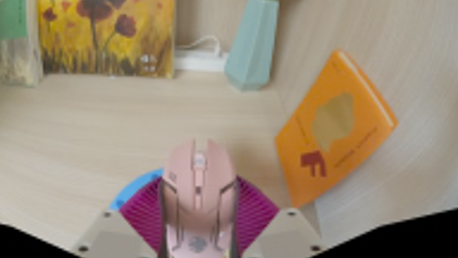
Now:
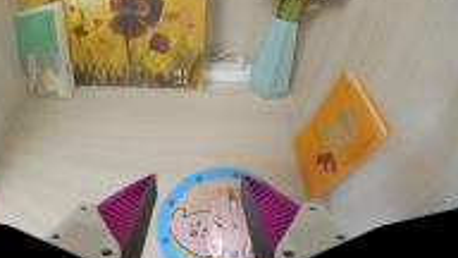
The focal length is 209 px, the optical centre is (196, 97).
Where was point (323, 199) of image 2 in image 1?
[308, 207]
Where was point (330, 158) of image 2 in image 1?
[318, 158]
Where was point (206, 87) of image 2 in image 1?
[176, 76]
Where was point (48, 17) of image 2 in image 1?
[20, 1]
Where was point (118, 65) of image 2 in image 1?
[83, 50]
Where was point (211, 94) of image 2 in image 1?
[181, 84]
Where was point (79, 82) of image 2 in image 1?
[47, 69]
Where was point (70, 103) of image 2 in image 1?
[36, 91]
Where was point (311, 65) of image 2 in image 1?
[296, 52]
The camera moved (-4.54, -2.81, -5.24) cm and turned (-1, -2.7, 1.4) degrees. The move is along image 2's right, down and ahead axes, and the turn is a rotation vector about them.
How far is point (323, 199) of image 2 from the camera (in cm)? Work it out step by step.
Match in image 1: (308, 207)
Lens distortion: too large to triangulate
Depth by eye ≈ 30.2 cm
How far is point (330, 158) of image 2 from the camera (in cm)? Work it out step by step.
Match in image 1: (318, 158)
Lens distortion: too large to triangulate
Depth by eye ≈ 27.2 cm
